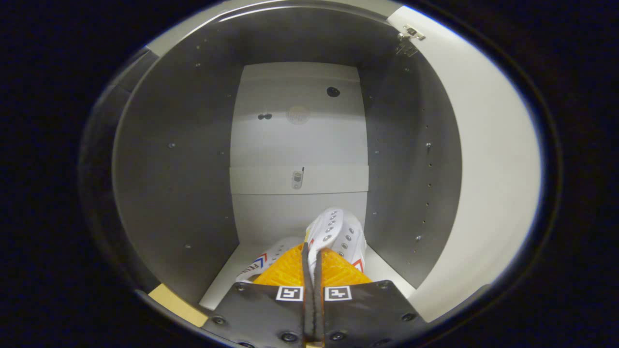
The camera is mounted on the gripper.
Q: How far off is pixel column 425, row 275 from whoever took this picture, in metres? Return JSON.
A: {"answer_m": 0.151}
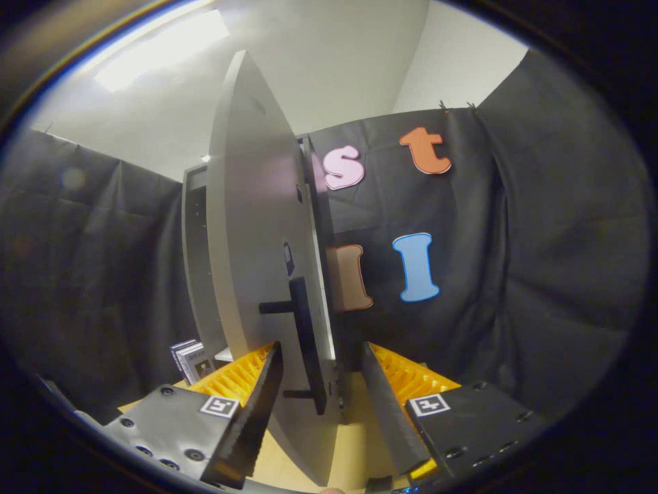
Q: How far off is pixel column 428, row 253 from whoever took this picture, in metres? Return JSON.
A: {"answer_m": 0.785}
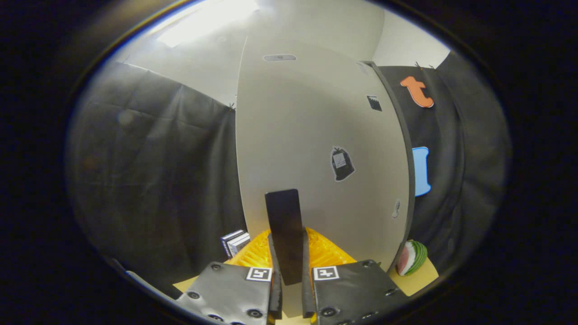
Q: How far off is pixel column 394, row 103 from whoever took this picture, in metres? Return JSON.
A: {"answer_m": 0.227}
